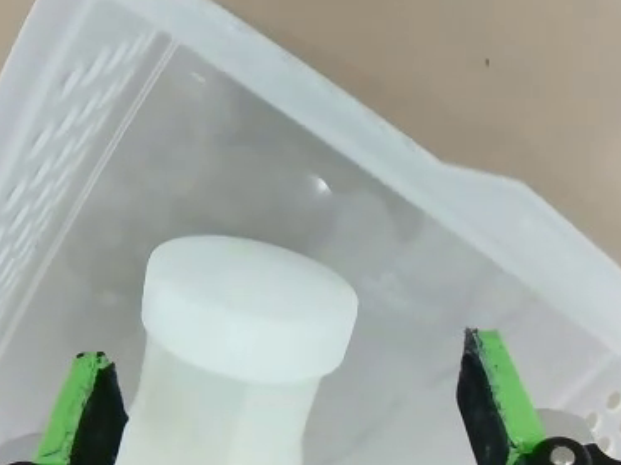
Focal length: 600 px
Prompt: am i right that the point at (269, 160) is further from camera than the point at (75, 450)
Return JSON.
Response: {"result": true}

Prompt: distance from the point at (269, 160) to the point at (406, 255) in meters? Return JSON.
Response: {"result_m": 0.049}

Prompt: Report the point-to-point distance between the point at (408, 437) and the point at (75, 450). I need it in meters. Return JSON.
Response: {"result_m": 0.140}

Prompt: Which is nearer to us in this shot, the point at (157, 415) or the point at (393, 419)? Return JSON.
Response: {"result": "point at (157, 415)"}

